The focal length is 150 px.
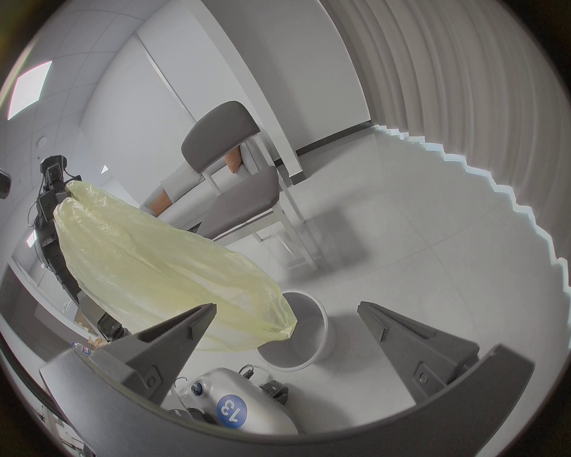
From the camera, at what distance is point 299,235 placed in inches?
37.05

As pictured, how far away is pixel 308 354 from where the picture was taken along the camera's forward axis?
0.47m

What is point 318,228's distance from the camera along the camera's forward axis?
905 mm

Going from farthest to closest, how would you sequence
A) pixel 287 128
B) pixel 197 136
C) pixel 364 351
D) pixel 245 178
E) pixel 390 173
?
pixel 287 128
pixel 245 178
pixel 390 173
pixel 197 136
pixel 364 351

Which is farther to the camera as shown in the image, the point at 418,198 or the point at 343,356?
the point at 418,198

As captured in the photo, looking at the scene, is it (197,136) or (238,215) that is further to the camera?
(197,136)

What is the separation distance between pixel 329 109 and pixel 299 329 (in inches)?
83.98

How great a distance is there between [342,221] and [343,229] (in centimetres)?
5.9

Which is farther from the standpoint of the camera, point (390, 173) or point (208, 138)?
point (390, 173)

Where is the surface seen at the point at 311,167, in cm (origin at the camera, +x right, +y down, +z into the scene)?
(26.7, -63.5, 152.4)

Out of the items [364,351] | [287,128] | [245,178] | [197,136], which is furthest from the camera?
[287,128]

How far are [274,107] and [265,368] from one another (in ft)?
7.35

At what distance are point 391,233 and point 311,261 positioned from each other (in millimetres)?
411

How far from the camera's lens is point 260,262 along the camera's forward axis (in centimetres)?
94.7

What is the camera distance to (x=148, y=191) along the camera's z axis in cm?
207.3

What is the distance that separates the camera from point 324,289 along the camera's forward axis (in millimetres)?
638

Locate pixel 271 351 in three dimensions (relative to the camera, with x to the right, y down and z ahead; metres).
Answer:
(-0.043, 0.371, 0.393)

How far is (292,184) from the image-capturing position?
1.46m

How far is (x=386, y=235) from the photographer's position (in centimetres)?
65.7

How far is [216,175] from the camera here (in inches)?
58.74

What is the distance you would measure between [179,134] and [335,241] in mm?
2305

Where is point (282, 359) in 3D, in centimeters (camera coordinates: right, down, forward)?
(-0.8, 39.7, 38.4)

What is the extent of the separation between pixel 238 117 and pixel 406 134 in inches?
61.22
